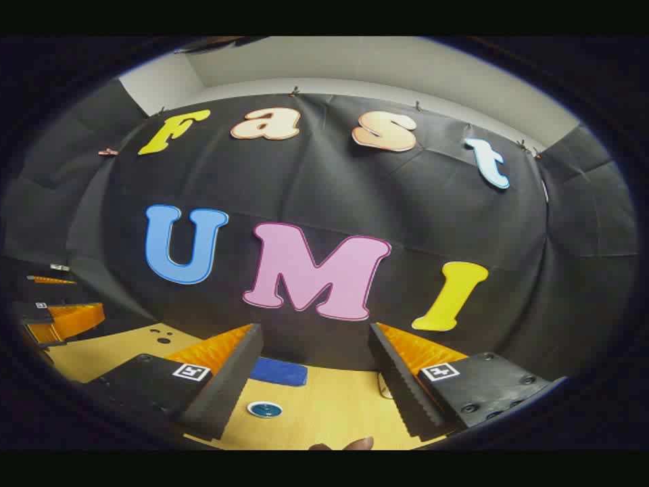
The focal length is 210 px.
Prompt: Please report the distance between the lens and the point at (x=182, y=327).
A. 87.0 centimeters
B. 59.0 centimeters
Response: B.

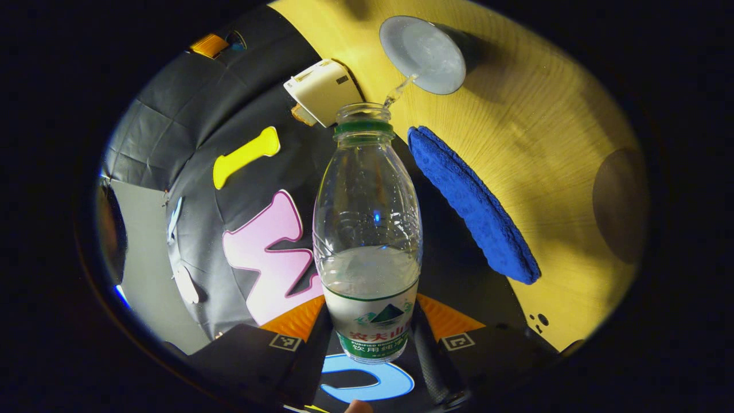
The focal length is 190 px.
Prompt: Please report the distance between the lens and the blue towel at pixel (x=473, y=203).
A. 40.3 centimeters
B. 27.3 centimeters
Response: B.

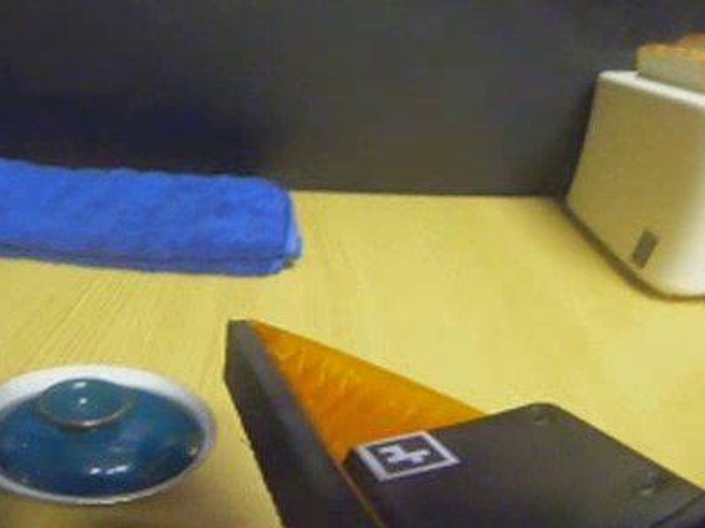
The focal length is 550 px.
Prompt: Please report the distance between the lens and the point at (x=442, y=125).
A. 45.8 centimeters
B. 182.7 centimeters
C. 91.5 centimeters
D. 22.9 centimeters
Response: A.

